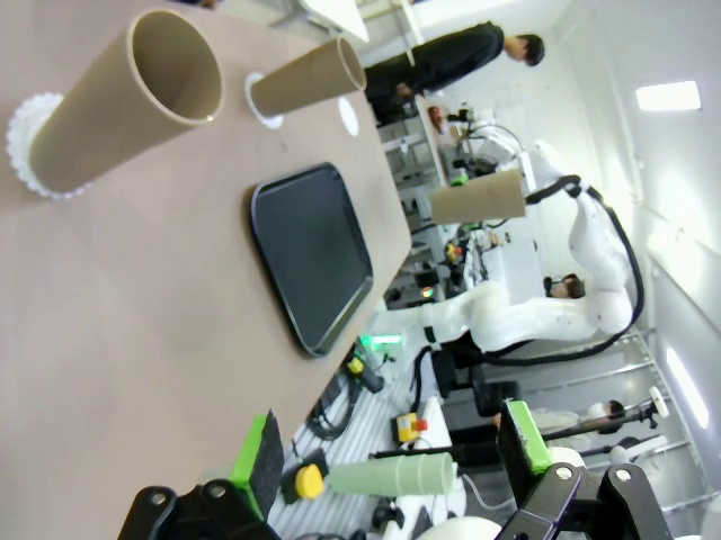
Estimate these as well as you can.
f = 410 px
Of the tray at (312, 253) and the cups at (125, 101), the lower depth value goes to the cups.
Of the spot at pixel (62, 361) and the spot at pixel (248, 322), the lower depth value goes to the spot at pixel (62, 361).
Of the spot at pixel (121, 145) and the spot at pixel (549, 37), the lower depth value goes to the spot at pixel (121, 145).
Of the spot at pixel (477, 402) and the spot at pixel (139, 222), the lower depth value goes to the spot at pixel (139, 222).
